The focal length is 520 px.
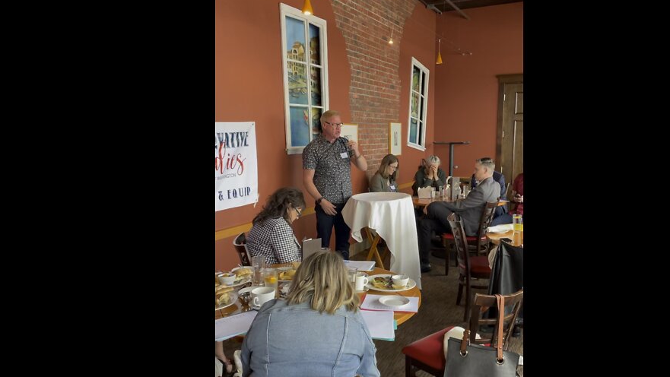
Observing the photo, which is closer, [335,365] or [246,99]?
[335,365]

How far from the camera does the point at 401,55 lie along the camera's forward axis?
7.49 m

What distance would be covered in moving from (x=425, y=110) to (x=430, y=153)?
0.77m

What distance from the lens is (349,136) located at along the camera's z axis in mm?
6002

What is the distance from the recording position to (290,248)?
10.6ft

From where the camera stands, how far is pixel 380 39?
6.81m

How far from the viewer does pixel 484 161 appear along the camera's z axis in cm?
485

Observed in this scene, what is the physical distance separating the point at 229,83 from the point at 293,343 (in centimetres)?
286

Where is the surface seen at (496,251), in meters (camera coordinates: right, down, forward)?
(0.97, 0.38, 3.08)

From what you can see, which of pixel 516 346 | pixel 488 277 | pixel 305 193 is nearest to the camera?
pixel 516 346

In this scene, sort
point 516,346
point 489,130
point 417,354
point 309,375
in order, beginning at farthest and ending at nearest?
point 489,130 → point 516,346 → point 417,354 → point 309,375

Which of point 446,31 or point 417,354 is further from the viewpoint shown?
point 446,31

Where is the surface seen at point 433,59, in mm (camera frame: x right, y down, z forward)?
(1643, -2141, 8704)

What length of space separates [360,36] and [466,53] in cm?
296

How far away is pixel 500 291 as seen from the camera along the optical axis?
298 centimetres

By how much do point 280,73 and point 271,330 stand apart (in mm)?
3410

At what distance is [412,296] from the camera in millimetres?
2546

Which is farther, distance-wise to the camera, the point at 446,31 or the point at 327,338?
the point at 446,31

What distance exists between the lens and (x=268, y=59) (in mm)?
4645

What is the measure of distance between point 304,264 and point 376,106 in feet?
16.2

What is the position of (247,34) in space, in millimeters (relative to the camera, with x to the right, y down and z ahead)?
(-708, -1250, 4370)

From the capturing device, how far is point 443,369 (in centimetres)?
244

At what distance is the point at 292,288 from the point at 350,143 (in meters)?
3.21
